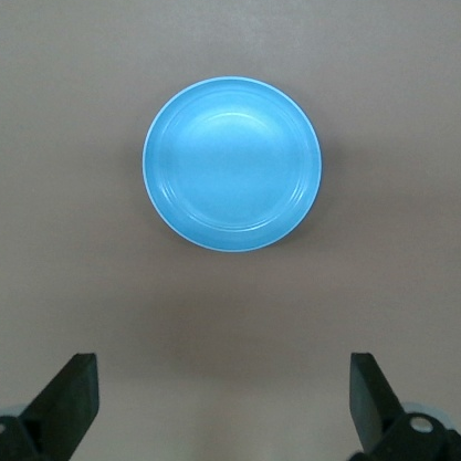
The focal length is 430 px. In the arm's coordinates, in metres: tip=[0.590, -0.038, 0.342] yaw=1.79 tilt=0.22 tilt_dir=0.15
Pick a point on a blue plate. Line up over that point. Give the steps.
Blue plate: pixel (232, 165)
Going straight down, the gripper lands at: (246, 163)
Gap right in the picture ≈ -0.017 m
Gap up in the picture ≈ -0.001 m
Picture right, in the arm's axes = (cos(yaw), sin(yaw)) = (cos(1.79), sin(1.79)) = (-0.217, 0.976)
Picture up, in the arm's axes = (-sin(yaw), cos(yaw)) = (-0.976, -0.217)
Move = gap right × picture right + gap up × picture up = -0.017 × (-0.217, 0.976) + (-0.001) × (-0.976, -0.217) = (0.005, -0.016) m
New position = tip + move = (0.590, -0.038) + (0.005, -0.016) = (0.595, -0.054) m
Length of the move = √(0.005² + (-0.016)²) = 0.017 m
Already lined up (within 0.02 m)? 0.017 < 0.02, so yes
